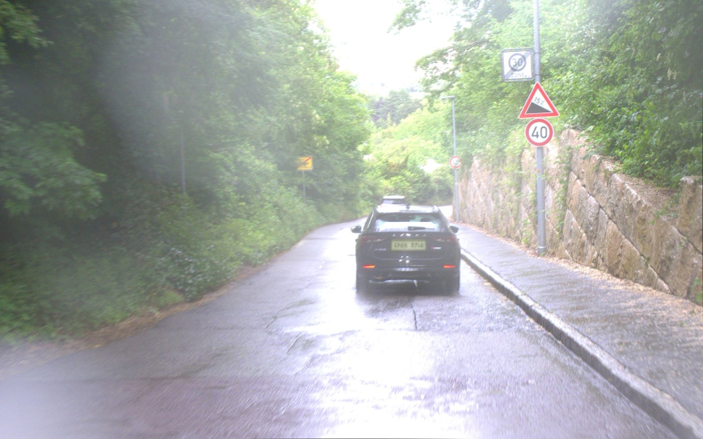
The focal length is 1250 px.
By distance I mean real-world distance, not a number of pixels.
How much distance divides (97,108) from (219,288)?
3660 millimetres

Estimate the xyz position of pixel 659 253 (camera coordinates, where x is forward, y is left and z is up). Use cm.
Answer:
(1696, -420, -51)

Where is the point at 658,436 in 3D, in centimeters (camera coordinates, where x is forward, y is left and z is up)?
(796, -196, -140)

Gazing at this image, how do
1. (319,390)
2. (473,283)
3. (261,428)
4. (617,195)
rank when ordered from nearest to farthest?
(261,428), (319,390), (617,195), (473,283)

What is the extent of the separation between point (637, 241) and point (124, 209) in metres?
7.45

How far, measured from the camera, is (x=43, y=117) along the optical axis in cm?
1524

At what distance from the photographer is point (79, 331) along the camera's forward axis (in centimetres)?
1403

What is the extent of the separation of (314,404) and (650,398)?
8.04 ft

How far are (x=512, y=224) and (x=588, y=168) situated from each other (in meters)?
14.8

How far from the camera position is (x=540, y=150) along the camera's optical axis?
1257 inches

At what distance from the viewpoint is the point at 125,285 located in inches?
637

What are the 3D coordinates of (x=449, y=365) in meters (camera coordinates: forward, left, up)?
(11.49, -0.92, -1.37)

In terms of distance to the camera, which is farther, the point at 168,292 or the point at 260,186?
the point at 260,186

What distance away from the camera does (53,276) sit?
1374 cm

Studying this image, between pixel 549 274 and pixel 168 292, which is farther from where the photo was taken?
pixel 549 274

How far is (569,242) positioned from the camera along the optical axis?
83.9ft

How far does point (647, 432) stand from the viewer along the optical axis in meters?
8.18

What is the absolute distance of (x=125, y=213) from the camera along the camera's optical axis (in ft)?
58.6

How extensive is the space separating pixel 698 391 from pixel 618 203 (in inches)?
456

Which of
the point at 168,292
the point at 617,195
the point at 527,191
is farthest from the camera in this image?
the point at 527,191

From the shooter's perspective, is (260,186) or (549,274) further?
(260,186)

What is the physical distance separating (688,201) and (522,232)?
1961cm

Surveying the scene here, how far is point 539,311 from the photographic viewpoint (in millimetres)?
15808
